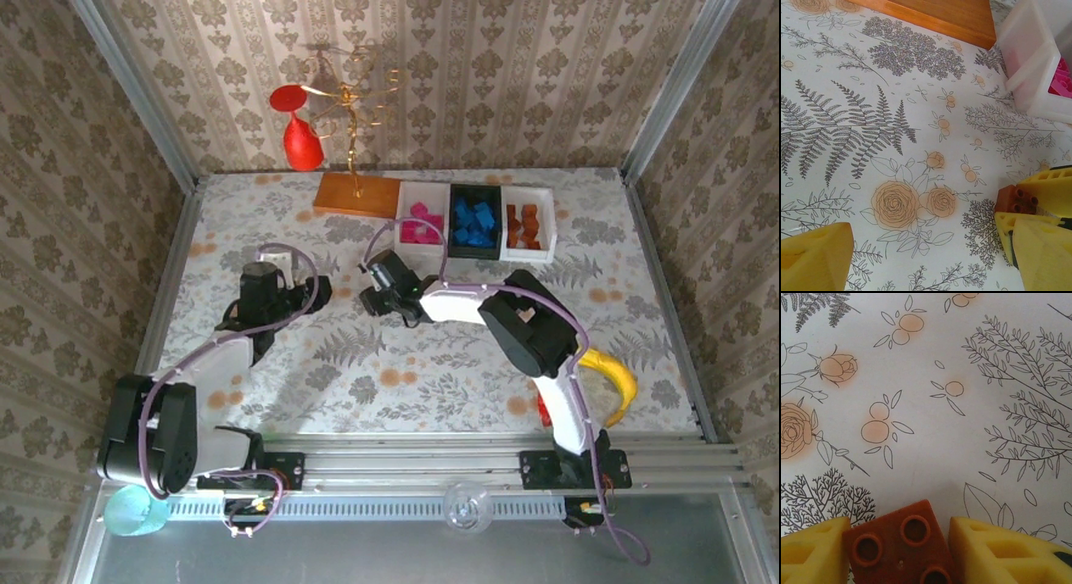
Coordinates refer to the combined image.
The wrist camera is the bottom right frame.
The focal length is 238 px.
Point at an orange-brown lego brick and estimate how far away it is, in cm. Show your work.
Position in the image: (900, 545)
Edge pixels: (854, 574), (944, 539)
Apparent span = √((944 − 854)² + (574 − 539)²) = 97 px
True span ≈ 3.2 cm
Distance = focal length × true span / apparent span = 238 × 3.2 / 97 = 7.9 cm
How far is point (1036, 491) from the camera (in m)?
0.098
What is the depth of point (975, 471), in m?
0.101
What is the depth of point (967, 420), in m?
0.107
